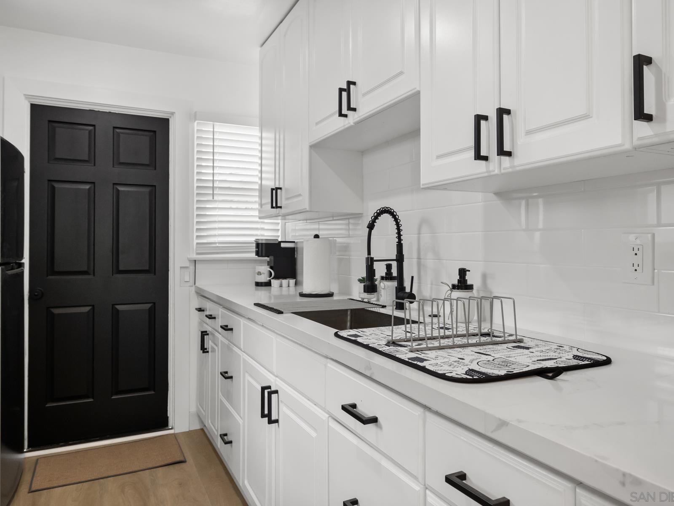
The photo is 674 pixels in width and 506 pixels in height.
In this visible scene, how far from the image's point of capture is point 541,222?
1.47 m

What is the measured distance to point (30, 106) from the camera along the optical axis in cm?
297

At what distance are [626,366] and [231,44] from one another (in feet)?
9.54

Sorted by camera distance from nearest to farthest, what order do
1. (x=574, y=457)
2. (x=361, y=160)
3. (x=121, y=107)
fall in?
(x=574, y=457) < (x=361, y=160) < (x=121, y=107)

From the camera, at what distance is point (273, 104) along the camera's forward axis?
285cm

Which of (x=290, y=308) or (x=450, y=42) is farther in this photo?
(x=290, y=308)

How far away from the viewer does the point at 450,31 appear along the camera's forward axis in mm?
1374

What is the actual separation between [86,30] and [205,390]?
229cm

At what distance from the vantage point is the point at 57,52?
3.01 m

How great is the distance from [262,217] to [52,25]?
5.34 feet

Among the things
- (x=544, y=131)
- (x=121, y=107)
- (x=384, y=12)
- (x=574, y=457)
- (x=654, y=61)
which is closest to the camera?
(x=574, y=457)

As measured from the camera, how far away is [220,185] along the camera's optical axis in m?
3.38

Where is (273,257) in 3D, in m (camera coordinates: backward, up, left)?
(-3.18, -0.03, 0.41)

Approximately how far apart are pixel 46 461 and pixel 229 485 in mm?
1172

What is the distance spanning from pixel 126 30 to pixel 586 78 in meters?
2.79

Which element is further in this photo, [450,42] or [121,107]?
[121,107]

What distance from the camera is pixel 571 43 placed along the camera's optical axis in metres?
1.02

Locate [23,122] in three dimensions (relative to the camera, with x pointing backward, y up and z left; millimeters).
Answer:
(-2914, 770, 1848)

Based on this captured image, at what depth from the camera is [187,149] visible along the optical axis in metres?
3.31

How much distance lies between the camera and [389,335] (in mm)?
1400

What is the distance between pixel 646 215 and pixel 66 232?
121 inches

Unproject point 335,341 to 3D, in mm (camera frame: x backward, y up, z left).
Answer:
(-1345, -247, 5)

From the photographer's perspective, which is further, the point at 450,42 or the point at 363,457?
the point at 450,42
